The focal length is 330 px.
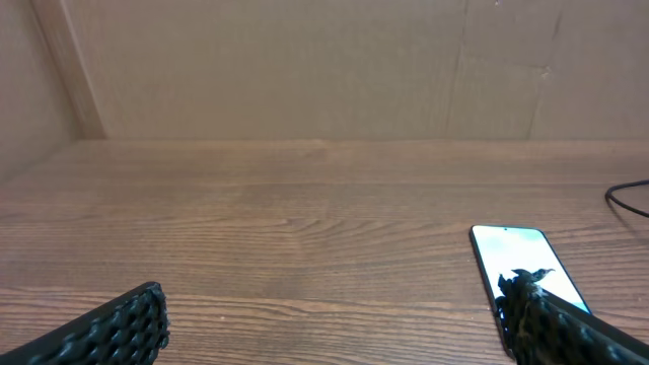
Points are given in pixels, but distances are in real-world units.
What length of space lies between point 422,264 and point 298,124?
0.369 meters

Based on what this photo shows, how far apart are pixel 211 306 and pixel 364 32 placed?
456 millimetres

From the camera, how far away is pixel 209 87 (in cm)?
59.1

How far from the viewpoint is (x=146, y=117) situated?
2.062 ft

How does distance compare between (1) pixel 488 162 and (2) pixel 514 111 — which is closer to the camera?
(1) pixel 488 162

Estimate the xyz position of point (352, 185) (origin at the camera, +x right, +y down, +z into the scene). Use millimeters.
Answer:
(39, 2, 474)

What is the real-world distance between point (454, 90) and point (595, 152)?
0.247m

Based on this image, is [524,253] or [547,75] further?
[547,75]

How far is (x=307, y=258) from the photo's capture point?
1.145ft

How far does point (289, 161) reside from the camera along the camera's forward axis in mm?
546

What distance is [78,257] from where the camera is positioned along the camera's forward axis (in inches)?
14.26

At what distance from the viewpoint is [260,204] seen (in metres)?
0.441

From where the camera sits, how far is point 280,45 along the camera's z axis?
0.549 metres

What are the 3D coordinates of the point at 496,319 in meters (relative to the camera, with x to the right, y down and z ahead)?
(0.144, 0.115, 0.275)

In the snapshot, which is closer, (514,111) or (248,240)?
(248,240)

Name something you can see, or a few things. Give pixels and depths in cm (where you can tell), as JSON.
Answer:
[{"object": "brown cardboard wall", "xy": [303, 70], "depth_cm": 56.5}, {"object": "phone", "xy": [522, 266]}]

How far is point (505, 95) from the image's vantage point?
56.3 cm

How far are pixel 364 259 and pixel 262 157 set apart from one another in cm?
29.0
